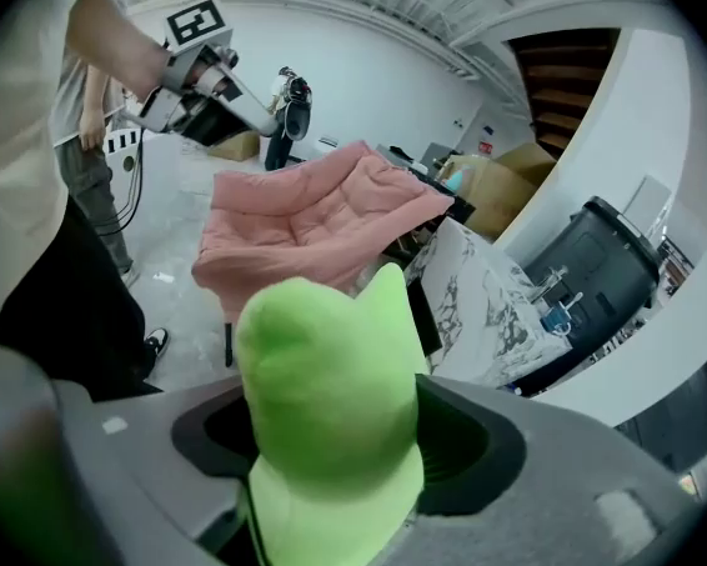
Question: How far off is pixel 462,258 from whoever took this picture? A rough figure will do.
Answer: Its depth is about 48 cm.

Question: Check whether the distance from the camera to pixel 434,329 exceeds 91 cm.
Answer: No

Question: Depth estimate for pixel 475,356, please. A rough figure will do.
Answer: 37 cm or so.

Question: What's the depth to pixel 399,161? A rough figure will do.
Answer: It's 107 cm away.

